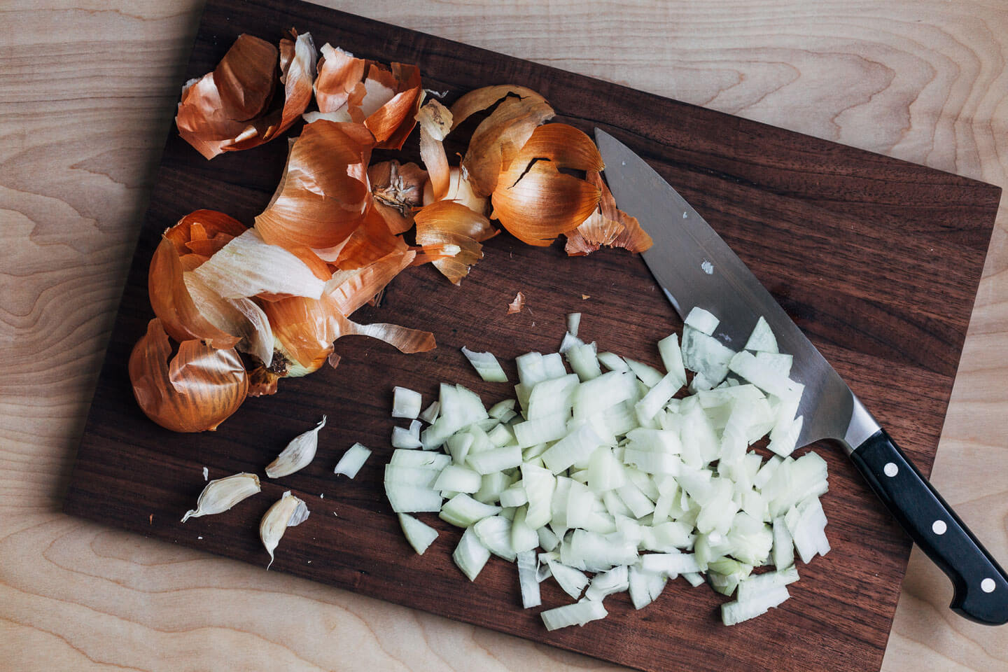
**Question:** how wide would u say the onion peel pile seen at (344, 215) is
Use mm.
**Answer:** I'd put it at 166 millimeters.

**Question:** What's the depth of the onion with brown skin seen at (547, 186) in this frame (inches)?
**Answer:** Somewhere near 17.3 inches.

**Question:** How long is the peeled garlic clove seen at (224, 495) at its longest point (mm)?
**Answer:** It's 41 millimeters long.

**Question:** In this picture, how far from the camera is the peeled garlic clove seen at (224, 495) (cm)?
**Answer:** About 44.1 centimeters.

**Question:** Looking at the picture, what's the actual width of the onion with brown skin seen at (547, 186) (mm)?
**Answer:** Just about 59 millimeters.

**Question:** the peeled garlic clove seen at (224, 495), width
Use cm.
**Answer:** roughly 1.5 centimeters

